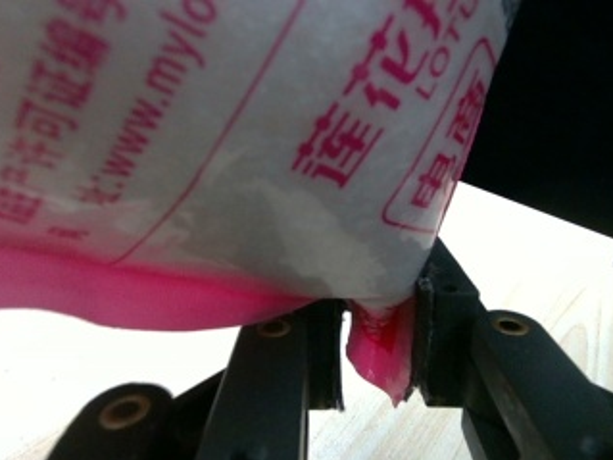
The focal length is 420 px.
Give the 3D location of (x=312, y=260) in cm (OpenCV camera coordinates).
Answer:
(0.1, 0.5, 6.2)

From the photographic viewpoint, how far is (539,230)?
10.32 inches

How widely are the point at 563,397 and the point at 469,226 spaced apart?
8.58 inches

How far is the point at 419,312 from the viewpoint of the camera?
0.251 feet

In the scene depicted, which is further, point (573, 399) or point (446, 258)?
point (446, 258)

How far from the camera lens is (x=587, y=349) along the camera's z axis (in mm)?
176

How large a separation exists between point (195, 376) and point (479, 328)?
11.4 centimetres

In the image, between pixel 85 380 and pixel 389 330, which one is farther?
pixel 85 380

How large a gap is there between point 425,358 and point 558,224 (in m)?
0.24

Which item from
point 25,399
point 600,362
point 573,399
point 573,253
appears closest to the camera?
point 573,399

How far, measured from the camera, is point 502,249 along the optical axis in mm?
238

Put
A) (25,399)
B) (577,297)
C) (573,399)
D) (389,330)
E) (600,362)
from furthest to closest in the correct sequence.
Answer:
(577,297)
(600,362)
(25,399)
(389,330)
(573,399)

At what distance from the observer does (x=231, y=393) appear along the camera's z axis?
57 mm

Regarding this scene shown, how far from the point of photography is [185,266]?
0.184 ft

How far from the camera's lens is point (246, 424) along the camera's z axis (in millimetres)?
52

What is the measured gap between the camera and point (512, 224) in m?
0.26

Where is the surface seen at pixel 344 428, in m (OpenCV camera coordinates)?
(0.013, 0.067, 0.140)

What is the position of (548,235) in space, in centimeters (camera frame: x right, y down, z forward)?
(15.5, 0.4, 25.7)

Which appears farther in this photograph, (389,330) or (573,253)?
(573,253)

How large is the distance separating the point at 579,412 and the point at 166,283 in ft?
0.18

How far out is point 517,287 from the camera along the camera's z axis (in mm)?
210

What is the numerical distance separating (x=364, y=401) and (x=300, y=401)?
104 mm

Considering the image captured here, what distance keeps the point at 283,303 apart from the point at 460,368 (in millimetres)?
36
